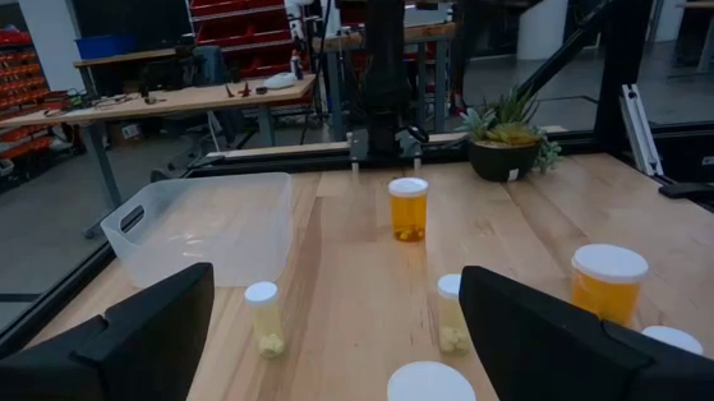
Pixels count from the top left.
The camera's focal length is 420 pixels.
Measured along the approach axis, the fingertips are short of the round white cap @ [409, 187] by 0.358m.
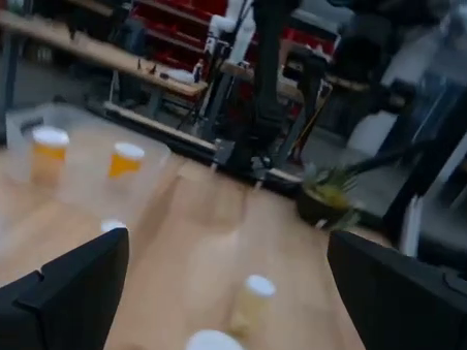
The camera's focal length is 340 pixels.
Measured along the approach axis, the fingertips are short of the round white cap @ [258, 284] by 0.173m.
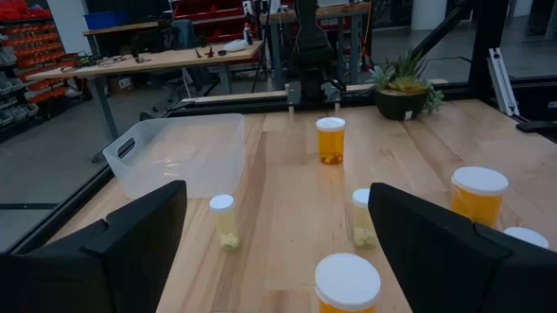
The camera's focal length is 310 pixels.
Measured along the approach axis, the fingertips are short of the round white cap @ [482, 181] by 0.173m.
